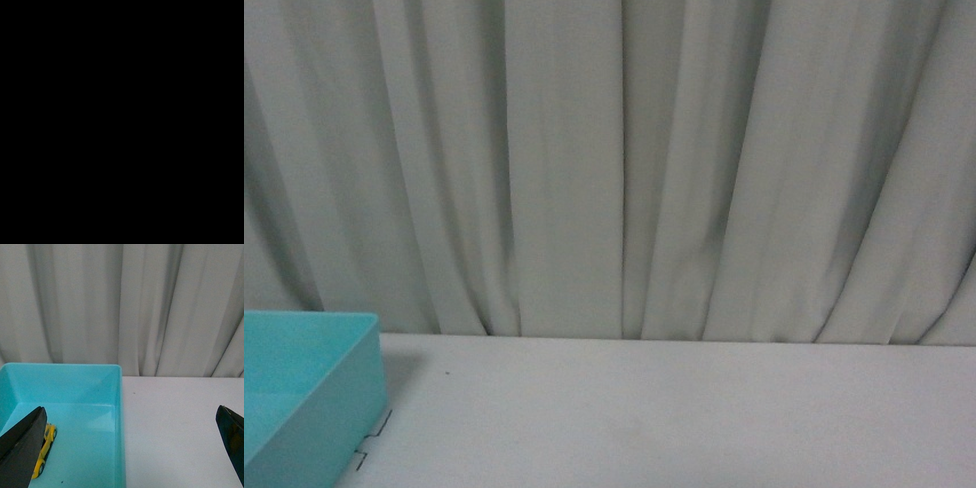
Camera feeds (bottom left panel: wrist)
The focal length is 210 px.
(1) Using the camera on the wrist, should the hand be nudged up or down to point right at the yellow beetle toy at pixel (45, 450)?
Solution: Down.
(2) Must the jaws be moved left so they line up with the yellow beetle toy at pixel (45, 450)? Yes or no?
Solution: Yes.
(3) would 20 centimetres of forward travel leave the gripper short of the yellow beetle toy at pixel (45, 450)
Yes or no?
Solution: No.
